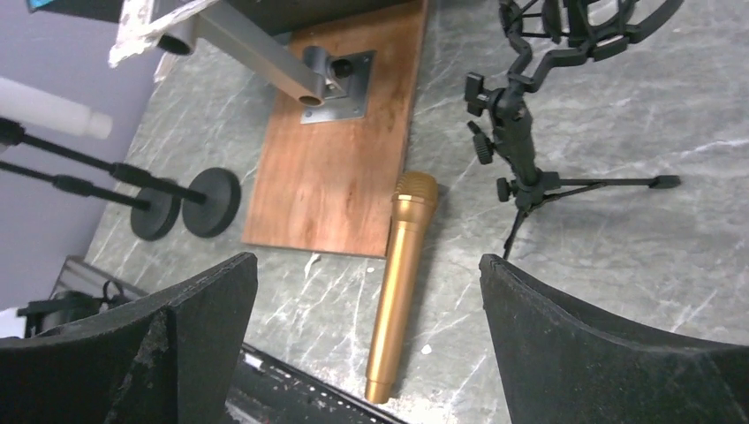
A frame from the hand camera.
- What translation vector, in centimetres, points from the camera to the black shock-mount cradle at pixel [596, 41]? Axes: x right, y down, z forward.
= (11.3, -8.9, 20.0)
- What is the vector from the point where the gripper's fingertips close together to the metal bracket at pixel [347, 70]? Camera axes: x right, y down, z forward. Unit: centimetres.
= (-3.6, -19.1, 32.1)
